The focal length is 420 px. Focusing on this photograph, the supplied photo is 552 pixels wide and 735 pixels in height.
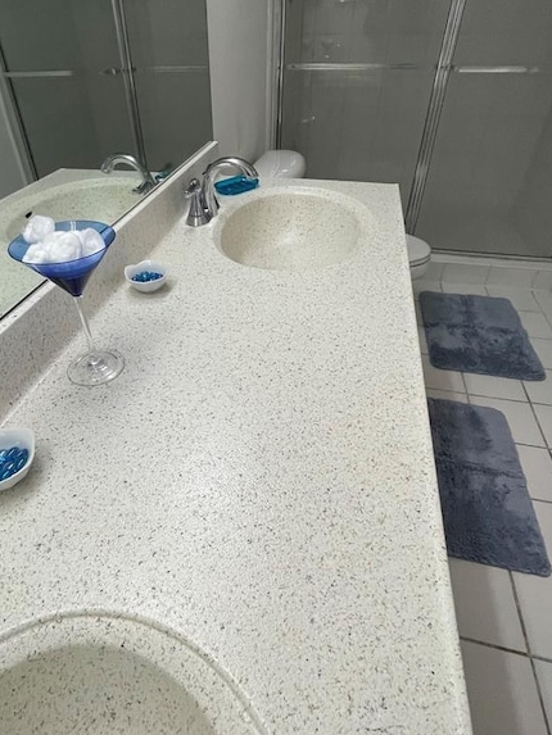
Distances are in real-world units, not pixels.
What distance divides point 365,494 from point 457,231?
2474 millimetres

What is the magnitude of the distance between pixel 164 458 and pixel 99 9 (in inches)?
35.1

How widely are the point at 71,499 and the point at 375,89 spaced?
2.51 m

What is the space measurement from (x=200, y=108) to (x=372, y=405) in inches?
43.6

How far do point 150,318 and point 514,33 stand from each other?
2.36m

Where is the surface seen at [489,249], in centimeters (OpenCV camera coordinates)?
(123, -71, 258)

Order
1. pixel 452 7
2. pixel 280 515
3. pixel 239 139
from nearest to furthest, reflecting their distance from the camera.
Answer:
pixel 280 515 → pixel 239 139 → pixel 452 7

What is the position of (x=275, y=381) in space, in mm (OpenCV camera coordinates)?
(-5, 17, 642)

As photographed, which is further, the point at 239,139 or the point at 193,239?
the point at 239,139

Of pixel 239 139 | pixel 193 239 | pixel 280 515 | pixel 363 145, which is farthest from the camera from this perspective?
pixel 363 145

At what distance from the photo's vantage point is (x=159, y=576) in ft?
1.42

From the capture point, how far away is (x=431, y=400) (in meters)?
1.78

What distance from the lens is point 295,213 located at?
122cm

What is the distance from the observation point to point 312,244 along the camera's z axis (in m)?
1.22

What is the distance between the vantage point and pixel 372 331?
0.74 m

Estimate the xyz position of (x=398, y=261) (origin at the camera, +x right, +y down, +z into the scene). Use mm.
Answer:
(259, -236, 931)

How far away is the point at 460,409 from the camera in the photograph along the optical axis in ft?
5.73

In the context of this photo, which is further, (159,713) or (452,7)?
(452,7)

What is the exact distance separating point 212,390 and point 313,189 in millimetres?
847

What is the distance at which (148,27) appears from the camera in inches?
36.4

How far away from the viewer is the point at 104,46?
0.79 meters

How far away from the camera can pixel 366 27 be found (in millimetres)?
2062
